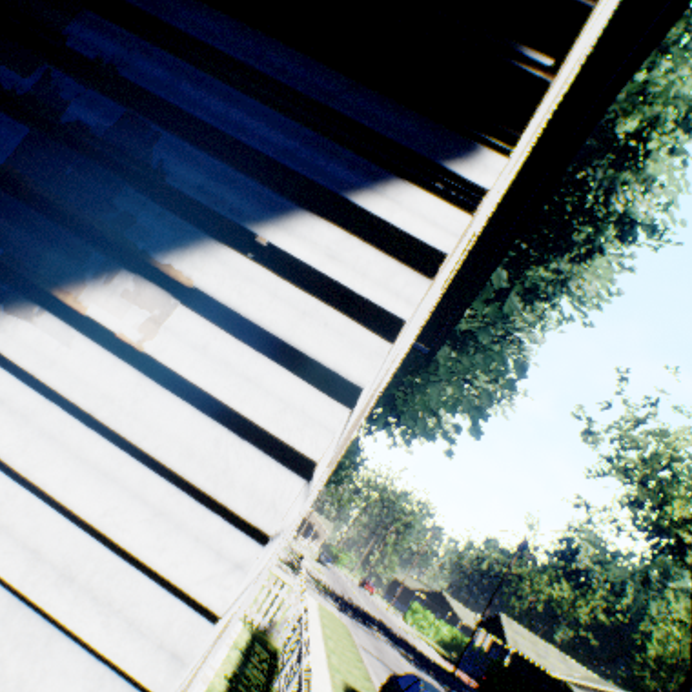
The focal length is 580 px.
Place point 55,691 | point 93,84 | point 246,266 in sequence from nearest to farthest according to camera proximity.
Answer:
point 55,691
point 246,266
point 93,84

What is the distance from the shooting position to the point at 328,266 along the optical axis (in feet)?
5.73

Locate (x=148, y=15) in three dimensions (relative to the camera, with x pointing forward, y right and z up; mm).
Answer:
(1975, -682, 1129)

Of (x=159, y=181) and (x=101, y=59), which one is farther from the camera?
(x=101, y=59)

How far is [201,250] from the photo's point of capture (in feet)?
5.69

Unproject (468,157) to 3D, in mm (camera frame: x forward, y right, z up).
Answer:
(1892, 372, 585)

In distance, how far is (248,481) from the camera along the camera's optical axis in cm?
155

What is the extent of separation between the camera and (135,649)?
140 cm

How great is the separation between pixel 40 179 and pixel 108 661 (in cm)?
143

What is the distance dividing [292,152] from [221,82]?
0.35 m

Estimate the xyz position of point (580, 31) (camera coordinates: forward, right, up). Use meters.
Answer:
(1.48, 0.54, 0.74)

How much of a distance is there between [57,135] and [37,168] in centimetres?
13

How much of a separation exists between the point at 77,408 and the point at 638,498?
37.9 metres

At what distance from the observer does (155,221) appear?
1.75 m

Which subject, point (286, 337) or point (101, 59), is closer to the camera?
point (286, 337)

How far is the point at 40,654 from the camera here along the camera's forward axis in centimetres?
138

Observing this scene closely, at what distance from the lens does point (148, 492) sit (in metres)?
1.52

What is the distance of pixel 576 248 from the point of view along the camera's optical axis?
2186 cm

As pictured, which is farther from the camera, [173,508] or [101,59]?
[101,59]

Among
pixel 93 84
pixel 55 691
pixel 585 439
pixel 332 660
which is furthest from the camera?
pixel 585 439

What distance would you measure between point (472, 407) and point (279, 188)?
1739 cm

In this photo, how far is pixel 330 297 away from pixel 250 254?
0.28 m

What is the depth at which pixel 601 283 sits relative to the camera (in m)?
22.2
